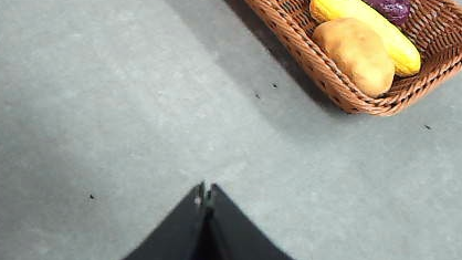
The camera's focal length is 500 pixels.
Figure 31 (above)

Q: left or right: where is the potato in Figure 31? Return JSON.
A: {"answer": "right"}
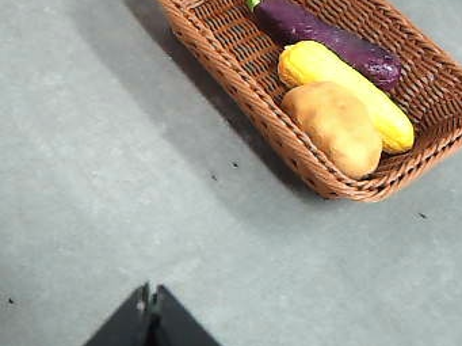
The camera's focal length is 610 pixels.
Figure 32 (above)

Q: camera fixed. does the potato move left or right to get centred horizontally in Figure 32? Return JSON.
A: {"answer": "left"}
